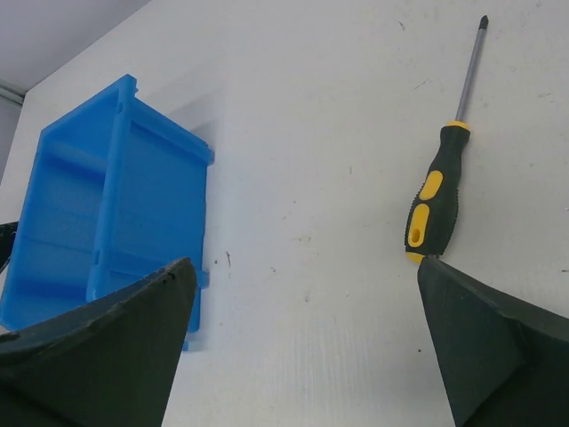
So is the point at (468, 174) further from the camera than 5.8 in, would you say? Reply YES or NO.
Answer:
YES
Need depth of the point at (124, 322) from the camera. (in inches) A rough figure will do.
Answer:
4 in
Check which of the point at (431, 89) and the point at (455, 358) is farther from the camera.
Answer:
the point at (431, 89)
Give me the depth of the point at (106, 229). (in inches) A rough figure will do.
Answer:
12 in
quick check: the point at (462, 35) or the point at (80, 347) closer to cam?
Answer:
the point at (80, 347)
